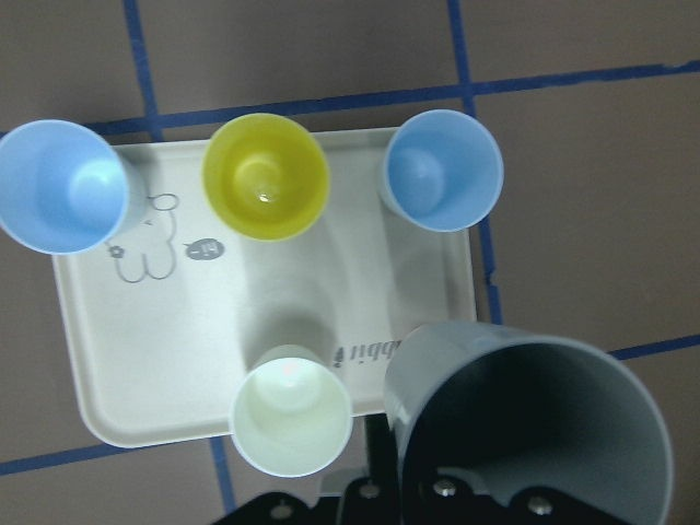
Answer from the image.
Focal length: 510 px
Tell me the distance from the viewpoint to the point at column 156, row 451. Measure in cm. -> 39.4 cm.
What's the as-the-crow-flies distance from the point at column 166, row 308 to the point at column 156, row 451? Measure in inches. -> 4.4 in.
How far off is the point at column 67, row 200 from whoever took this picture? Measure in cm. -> 35.4 cm.
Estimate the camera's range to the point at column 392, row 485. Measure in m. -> 0.118 m.
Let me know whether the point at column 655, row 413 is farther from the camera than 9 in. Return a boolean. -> False
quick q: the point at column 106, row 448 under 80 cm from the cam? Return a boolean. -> True
